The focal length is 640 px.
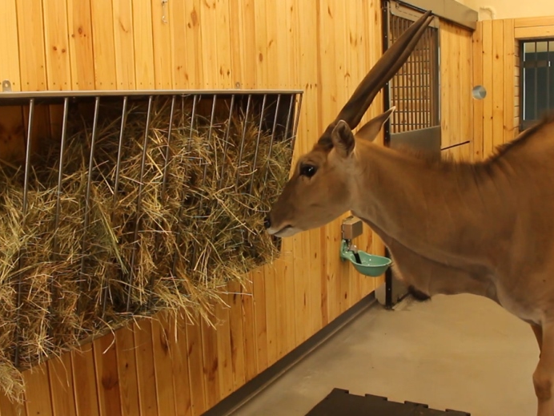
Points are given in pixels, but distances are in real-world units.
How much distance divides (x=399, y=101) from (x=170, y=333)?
7.93ft

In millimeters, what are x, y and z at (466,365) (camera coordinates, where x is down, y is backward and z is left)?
(778, -3162, -934)

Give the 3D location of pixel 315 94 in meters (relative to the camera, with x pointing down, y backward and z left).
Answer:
(-0.56, -3.16, -0.19)

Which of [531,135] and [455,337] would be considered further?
[455,337]

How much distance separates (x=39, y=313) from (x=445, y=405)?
186cm

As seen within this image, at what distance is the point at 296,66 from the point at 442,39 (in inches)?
92.8

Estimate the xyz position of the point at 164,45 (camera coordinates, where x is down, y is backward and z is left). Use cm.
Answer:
(-55, -213, 38)

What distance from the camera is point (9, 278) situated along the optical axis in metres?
1.48

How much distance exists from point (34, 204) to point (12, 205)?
2.0 inches

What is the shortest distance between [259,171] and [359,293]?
71.5 inches

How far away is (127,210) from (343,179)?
72 cm

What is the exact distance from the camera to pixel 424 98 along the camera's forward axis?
447 cm

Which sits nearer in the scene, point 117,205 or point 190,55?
point 117,205

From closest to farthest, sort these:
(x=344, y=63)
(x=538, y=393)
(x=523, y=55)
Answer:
1. (x=538, y=393)
2. (x=344, y=63)
3. (x=523, y=55)

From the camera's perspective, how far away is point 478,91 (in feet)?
18.6

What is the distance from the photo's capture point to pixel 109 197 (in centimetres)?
175

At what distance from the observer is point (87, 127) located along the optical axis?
1814 mm

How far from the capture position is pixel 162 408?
227 centimetres

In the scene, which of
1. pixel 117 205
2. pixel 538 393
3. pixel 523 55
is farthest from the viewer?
pixel 523 55

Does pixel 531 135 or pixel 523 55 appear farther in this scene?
pixel 523 55

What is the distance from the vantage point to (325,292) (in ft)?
11.3

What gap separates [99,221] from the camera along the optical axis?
67.4 inches

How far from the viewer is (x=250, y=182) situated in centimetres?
224
